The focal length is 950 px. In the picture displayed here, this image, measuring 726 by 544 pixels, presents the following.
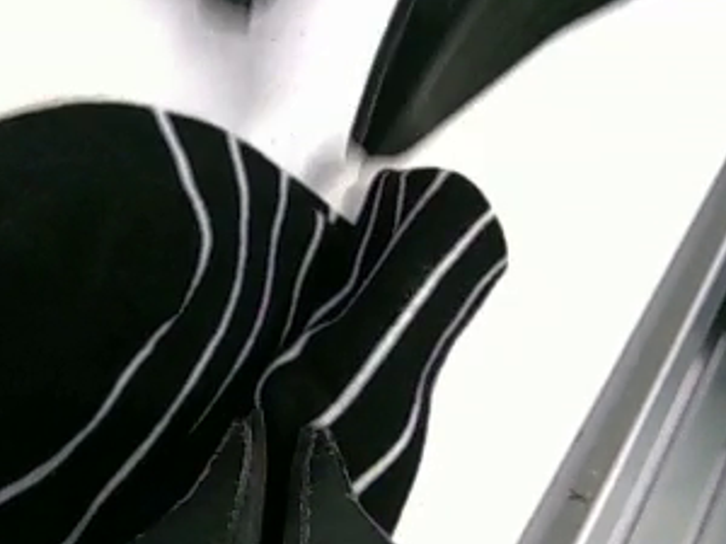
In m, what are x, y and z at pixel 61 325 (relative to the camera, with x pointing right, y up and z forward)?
(-0.044, -0.008, 0.136)

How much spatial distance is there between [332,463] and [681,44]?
24.7 cm

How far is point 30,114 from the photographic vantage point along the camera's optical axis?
141mm

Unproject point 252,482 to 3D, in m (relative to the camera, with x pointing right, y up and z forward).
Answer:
(-0.013, -0.025, 0.113)

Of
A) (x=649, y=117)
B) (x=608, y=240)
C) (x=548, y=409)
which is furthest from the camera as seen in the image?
(x=649, y=117)

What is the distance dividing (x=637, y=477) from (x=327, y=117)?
13.4 centimetres

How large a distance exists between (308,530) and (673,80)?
0.837 ft

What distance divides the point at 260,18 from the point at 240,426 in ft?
0.270

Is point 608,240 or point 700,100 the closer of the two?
point 608,240

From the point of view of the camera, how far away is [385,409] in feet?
0.498

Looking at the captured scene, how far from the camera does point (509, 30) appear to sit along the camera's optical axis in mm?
114

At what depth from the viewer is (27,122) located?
0.140 meters

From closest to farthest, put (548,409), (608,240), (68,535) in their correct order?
1. (68,535)
2. (548,409)
3. (608,240)

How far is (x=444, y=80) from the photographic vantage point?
116mm

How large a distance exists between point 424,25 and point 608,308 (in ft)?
0.539

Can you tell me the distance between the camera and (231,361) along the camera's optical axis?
0.156m

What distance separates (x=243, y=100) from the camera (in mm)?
175

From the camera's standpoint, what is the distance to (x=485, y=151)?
0.228 metres

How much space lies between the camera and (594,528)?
235 millimetres

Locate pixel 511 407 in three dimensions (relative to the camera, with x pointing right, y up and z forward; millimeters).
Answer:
(34, -32, 220)

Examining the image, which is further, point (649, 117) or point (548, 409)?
point (649, 117)

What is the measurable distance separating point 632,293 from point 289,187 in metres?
0.134

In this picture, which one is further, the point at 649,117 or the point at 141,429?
the point at 649,117
